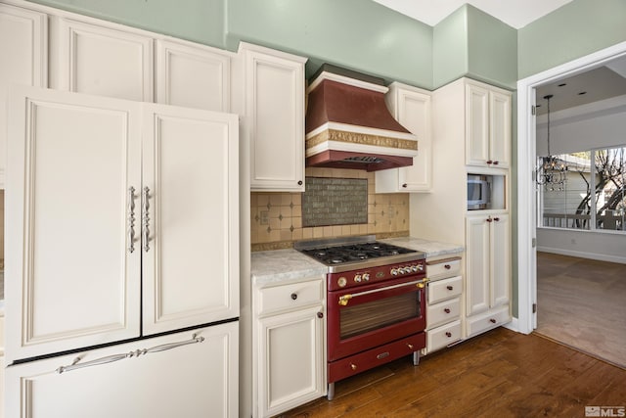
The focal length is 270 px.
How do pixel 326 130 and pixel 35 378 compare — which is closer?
pixel 35 378

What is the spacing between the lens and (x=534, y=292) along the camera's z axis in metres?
2.62

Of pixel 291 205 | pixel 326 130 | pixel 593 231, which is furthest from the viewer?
pixel 593 231

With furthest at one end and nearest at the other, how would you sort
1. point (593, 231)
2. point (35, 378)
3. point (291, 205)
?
point (593, 231) > point (291, 205) > point (35, 378)

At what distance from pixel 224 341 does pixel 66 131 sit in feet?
4.08

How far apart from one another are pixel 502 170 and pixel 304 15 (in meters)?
2.27

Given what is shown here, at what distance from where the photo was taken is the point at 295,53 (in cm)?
194

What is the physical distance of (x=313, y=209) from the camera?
2.41 metres

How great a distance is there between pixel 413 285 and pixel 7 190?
7.56ft

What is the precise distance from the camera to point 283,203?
7.47 ft

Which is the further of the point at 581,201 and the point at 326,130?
the point at 581,201

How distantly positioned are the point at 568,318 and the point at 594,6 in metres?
2.96

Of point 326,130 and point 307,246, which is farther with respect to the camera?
point 307,246

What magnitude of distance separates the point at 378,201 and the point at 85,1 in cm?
257

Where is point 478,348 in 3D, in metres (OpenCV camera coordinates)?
(1.48, 1.24, 2.37)

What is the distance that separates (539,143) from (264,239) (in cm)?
737

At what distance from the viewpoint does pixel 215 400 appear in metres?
1.44

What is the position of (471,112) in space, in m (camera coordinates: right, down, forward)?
(1.42, -0.87, 2.38)

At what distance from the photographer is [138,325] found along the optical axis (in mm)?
1257

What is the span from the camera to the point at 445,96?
98.0 inches

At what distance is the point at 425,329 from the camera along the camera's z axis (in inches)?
83.6

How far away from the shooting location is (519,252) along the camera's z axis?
2.61m

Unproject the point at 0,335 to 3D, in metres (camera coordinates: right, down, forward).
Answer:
(-1.40, 0.56, 1.19)
